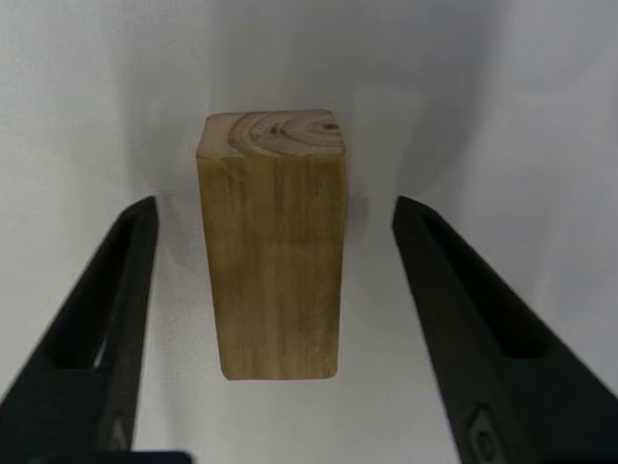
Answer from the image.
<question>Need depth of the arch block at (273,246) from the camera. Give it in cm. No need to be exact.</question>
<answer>It's about 10 cm away.</answer>
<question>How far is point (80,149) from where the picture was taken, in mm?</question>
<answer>About 115 mm.</answer>
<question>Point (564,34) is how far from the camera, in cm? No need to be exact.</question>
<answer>About 11 cm from the camera.</answer>
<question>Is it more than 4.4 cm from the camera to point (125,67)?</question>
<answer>yep</answer>
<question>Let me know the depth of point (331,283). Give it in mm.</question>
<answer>Roughly 109 mm.</answer>
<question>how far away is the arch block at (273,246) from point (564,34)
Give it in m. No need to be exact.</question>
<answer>~0.08 m</answer>
